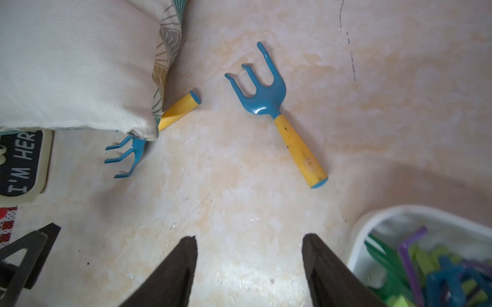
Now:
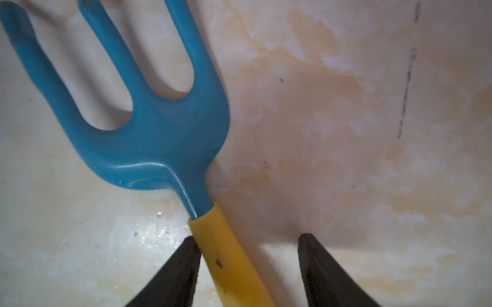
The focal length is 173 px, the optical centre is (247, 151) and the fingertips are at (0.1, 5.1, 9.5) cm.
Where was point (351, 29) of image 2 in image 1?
[325, 53]
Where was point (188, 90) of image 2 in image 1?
[271, 84]
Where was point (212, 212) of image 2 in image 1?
[282, 114]
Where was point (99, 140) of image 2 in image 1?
[248, 101]
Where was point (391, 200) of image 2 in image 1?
[359, 105]
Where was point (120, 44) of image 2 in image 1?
[253, 74]
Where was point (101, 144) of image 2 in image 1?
[248, 102]
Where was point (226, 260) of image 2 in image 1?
[287, 128]
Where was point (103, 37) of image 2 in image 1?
[249, 74]
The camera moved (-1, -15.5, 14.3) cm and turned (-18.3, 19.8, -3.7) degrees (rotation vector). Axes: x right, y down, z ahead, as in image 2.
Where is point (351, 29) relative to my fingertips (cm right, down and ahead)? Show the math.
Same point in image 1: (325, 53)
Lens distortion: small
With the camera's turn undone = (325, 53) rotated by (18.3, -19.8, 3.7) degrees = (280, -17)
Parallax in x = 280 - 351 = -71 px
Pixels from centre = 280 - 247 = 33 px
Depth = (focal length * move right - pixels from centre * move ahead) / parallax = (173 * (-1) - 33 * 14.3) / (-71) = (-173 - 471.9) / (-71) = -644.9 / (-71) = 9.1 cm
Right of the camera ≈ 5.5 cm
Down from the camera ≈ -6.0 cm
From the fingertips = (right, down, depth) - fingertips = (5.5, -6.0, 9.1) - (0.1, 5.1, 9.5) = (5.4, -11.1, -0.4) cm
Would the fingertips close on that exact spot? no
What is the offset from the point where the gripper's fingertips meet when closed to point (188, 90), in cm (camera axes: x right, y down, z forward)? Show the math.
Same point in image 1: (271, 84)
Lens distortion: small, but non-square pixels can throw off triangulation
Depth ≈ 8.9 cm
Right of the camera ≈ -3.0 cm
Down from the camera ≈ -2.9 cm
From the fingertips = (right, down, depth) - fingertips = (-3.0, -2.9, 8.9) - (0.1, 5.1, 9.5) = (-3.1, -8.0, -0.6) cm
Would the fingertips close on that exact spot? no
